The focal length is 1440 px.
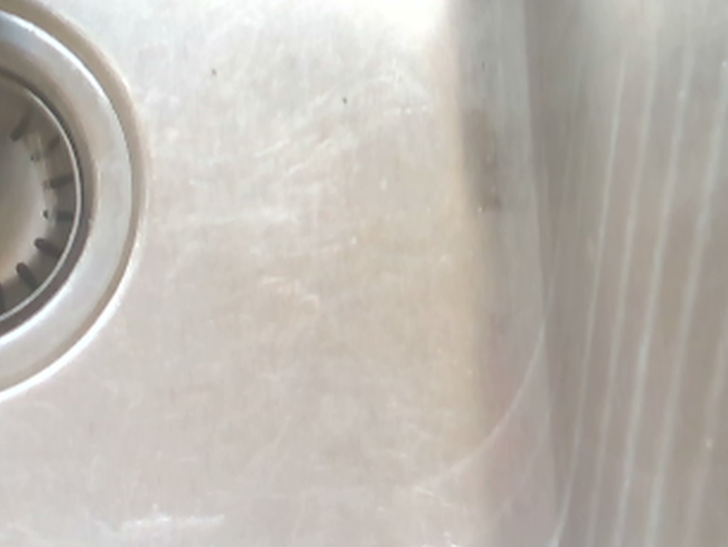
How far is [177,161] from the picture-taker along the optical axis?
0.369 meters

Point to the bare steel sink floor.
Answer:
[328,199]

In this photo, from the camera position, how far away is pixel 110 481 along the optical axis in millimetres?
369

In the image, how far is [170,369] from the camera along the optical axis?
369mm

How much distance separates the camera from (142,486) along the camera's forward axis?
369 millimetres

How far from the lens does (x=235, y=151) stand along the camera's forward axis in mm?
370

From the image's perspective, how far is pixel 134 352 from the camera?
0.369 meters

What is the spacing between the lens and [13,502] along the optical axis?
36.8 cm
